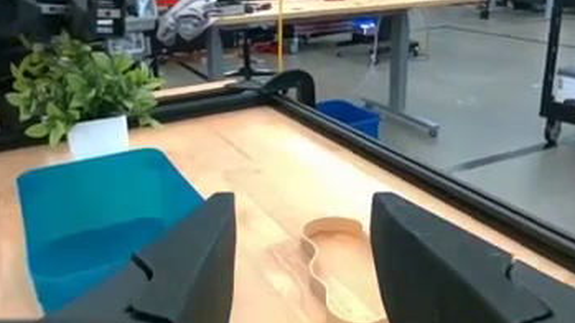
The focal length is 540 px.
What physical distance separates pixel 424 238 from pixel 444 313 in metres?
0.012

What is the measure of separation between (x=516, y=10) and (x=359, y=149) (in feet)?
20.994

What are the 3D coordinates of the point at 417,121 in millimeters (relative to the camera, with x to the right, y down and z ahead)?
(749, -241, 3146)

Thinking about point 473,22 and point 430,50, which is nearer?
point 430,50

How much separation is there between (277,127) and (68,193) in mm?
343

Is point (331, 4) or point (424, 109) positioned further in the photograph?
point (424, 109)

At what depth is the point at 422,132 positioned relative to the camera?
3152 mm

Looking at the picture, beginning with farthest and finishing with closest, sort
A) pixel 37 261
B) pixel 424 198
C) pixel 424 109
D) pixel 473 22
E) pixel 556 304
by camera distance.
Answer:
pixel 473 22 → pixel 424 109 → pixel 424 198 → pixel 37 261 → pixel 556 304

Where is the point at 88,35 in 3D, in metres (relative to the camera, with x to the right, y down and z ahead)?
(-0.210, -0.133, 0.540)

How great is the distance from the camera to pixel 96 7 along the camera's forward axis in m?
0.544

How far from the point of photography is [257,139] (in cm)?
70.9

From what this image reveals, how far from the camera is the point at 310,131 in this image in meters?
0.740

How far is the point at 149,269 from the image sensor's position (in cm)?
7.1

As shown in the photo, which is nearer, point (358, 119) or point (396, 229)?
point (396, 229)

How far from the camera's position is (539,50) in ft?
16.415

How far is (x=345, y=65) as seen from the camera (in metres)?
4.433

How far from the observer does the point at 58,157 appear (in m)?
0.665

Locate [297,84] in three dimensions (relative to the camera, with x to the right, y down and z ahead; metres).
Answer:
(0.015, -0.126, 0.864)

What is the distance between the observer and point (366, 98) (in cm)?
356.5

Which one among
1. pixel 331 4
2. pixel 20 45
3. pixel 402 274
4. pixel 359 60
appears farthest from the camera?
pixel 359 60

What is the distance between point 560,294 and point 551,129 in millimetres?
3247

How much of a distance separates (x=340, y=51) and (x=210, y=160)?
444.6 centimetres

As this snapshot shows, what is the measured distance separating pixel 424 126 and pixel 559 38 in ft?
2.678
